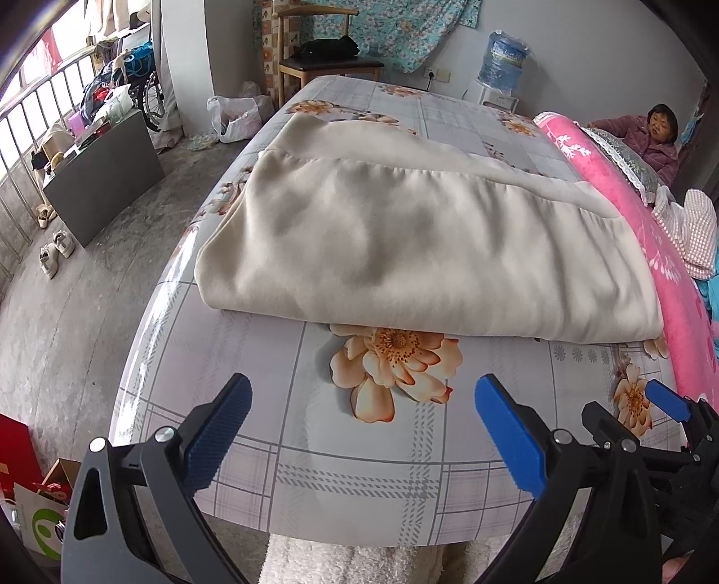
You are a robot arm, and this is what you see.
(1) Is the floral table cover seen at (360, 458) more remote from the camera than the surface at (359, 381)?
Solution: no
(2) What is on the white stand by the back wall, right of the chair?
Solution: It is a large blue water cooler bottle.
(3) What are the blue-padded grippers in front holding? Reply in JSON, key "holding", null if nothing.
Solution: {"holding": null}
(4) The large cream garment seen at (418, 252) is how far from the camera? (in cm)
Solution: 20.1 centimetres
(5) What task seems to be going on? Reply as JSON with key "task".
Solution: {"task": "folding a cream garment or cloth on a table"}
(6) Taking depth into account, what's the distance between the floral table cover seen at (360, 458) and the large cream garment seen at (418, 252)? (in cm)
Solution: 14.8 centimetres
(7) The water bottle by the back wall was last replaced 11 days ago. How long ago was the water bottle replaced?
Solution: 11 days ago
